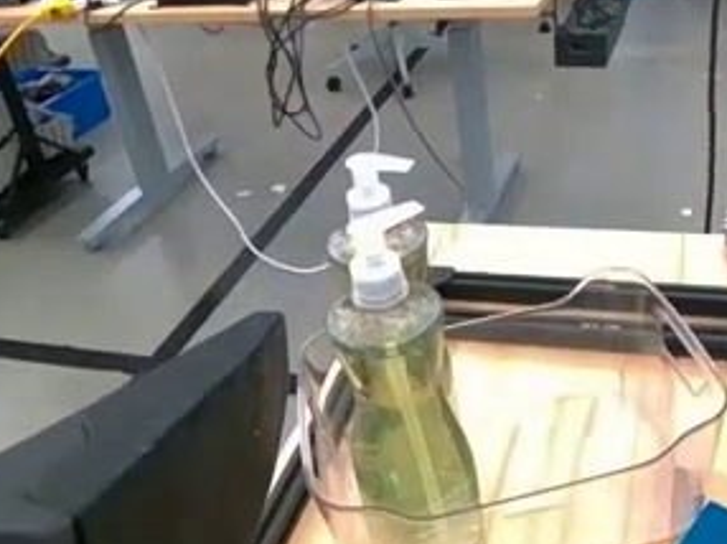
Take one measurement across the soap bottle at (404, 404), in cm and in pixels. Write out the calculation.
Actual size ≈ 5.5 cm
Endpoints: (352, 415), (449, 396)
Apparent size = sqrt((449 - 352)^2 + (415 - 396)^2) = 99 px
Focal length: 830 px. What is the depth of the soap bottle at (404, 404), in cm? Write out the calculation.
Distance = focal length * actual size / apparent size = 830 * 5.5 / 99 = 46.1 cm
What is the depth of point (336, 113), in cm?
334.9
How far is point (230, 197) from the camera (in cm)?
283.0
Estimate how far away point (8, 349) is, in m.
2.21
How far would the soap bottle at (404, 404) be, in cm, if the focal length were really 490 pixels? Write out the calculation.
Distance = focal length * actual size / apparent size = 490 * 5.5 / 99 = 27.2 cm
